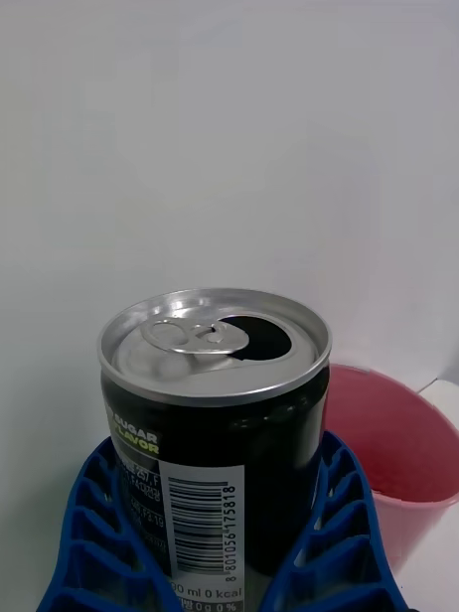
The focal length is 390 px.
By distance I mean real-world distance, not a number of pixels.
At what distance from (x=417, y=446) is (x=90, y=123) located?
0.391 metres

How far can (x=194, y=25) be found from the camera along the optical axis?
0.578 feet

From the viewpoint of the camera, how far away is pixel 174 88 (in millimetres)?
184

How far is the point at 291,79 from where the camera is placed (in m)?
0.225

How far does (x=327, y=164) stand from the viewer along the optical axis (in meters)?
0.279

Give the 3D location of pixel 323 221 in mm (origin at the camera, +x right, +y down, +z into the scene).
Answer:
(74, -67, 307)

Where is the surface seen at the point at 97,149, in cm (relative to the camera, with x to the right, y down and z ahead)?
(-6.0, -7.1, 17.5)

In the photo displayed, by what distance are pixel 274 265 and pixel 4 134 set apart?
192mm

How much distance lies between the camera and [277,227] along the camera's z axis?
10.89 inches

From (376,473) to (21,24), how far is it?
1.532 feet

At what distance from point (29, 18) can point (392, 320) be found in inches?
18.94

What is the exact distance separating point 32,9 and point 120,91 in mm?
41

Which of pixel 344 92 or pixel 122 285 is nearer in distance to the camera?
pixel 122 285

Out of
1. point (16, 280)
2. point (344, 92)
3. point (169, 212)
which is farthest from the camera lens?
point (344, 92)

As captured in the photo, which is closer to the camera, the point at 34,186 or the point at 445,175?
the point at 34,186

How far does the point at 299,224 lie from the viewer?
11.43 inches

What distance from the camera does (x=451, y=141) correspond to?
0.380 meters

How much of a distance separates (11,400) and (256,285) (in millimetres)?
175

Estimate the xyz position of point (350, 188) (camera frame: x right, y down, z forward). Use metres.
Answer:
(0.096, -0.094, 0.310)

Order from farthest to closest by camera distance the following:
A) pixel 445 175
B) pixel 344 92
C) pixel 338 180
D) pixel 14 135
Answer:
pixel 445 175
pixel 338 180
pixel 344 92
pixel 14 135

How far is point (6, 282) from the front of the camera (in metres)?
0.176

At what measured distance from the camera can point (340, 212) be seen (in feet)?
1.041

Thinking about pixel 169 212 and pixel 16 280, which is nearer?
pixel 16 280
